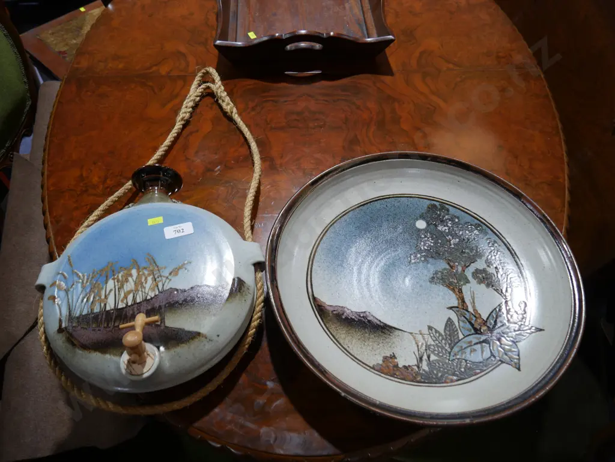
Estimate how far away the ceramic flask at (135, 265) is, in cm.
67.9
